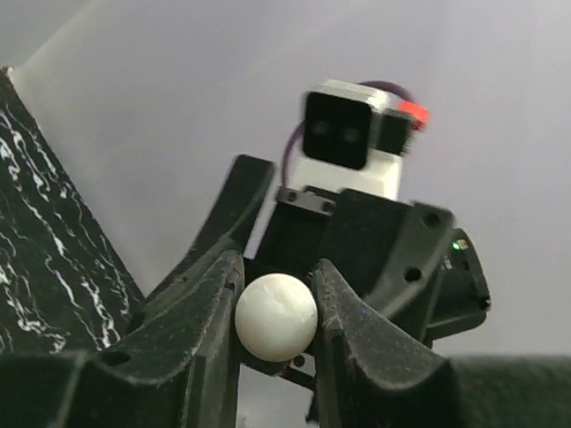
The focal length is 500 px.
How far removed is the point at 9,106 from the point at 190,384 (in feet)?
2.803

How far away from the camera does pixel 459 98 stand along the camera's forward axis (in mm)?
703

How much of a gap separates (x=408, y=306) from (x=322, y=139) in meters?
0.106

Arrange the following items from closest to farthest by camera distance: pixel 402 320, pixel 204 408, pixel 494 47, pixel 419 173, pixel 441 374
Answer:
pixel 441 374 → pixel 204 408 → pixel 402 320 → pixel 494 47 → pixel 419 173

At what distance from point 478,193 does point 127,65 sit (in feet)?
1.948

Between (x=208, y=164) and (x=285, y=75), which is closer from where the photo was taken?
(x=285, y=75)

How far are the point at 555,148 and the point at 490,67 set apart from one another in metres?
0.147

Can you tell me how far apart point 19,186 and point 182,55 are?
0.319m

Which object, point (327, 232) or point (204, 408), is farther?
point (327, 232)

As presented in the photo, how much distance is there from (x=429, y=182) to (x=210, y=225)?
573 mm

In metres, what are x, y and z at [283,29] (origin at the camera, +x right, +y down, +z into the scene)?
(-0.003, -0.280, 0.748)

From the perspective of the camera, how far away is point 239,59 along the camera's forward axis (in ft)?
2.552

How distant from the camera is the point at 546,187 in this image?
0.715 meters

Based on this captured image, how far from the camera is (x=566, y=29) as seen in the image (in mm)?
648

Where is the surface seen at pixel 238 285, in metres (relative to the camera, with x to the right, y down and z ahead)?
(-0.011, 0.017, 0.122)

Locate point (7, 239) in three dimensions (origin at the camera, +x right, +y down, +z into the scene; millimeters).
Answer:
(-370, 33, 660)

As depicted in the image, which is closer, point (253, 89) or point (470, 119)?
point (470, 119)

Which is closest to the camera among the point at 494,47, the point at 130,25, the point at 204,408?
the point at 204,408

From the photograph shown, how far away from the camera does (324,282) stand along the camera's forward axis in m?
0.116

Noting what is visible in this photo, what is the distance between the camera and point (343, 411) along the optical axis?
76 millimetres

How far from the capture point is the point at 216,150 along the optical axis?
0.824 metres

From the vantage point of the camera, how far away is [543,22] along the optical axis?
2.139 ft

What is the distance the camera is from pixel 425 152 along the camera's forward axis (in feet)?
2.412
